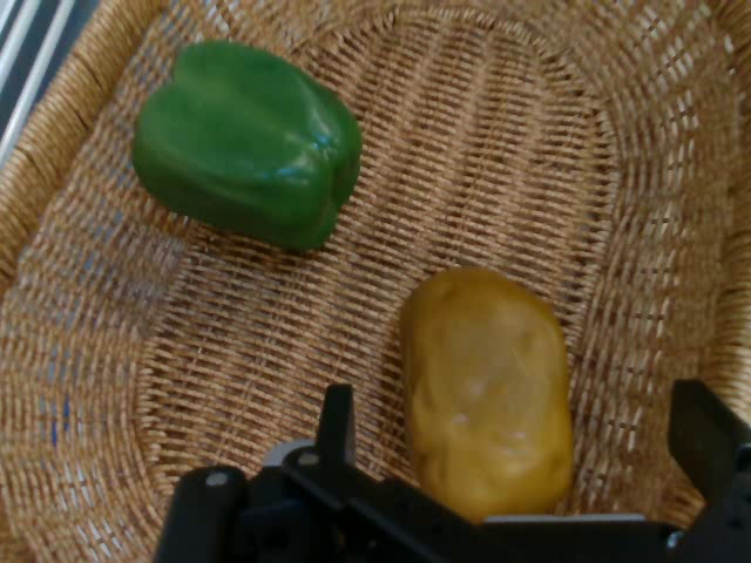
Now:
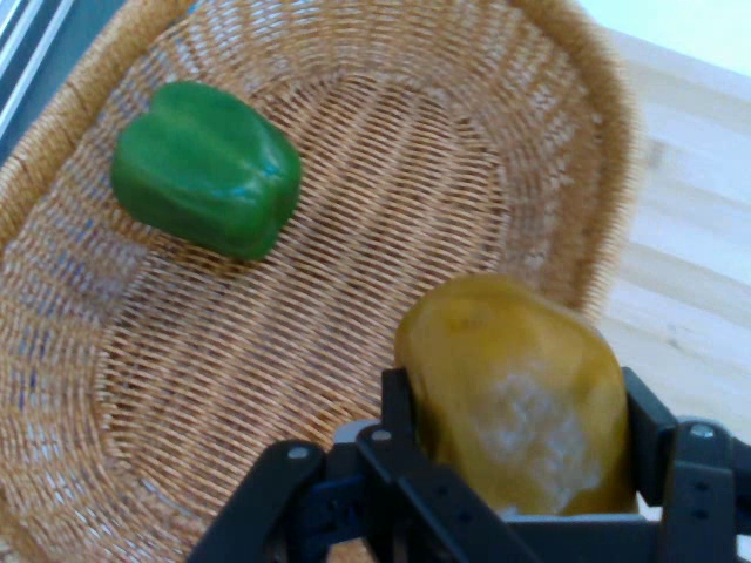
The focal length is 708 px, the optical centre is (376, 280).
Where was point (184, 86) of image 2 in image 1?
[214, 46]
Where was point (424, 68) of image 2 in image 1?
[496, 1]
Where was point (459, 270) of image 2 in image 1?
[561, 246]
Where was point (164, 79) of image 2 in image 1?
[190, 40]
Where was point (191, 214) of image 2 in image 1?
[232, 202]
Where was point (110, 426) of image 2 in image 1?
[160, 458]
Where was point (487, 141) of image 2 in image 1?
[582, 82]
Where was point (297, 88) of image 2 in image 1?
[346, 37]
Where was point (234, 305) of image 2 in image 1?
[291, 305]
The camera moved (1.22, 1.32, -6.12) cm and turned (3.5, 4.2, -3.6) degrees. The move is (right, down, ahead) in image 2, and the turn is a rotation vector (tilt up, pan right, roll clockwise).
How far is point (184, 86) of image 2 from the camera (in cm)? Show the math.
Same point in image 1: (214, 46)
Lens distortion: small
Corrected for the turn = (214, 46) rotated by (-3.5, -4.2, 3.6) degrees = (176, 78)
Parallax in x = 176 - 184 = -8 px, too small to triangulate
Depth by eye ≈ 33.8 cm
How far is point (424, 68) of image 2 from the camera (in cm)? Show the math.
Same point in image 1: (496, 1)
Lens distortion: small
Corrected for the turn = (496, 1) rotated by (-3.5, -4.2, 3.6) degrees = (457, 59)
Parallax in x = 457 - 424 = 33 px
Pixels from centre = 457 - 376 = 81 px
Depth = (focal length * move right - pixels from centre * move ahead) / parallax = (708 * 1.22 - 81 * (-6.12)) / 33 = (863.76 - (-495.72)) / 33 = 1359.48 / 33 = 41.2 cm
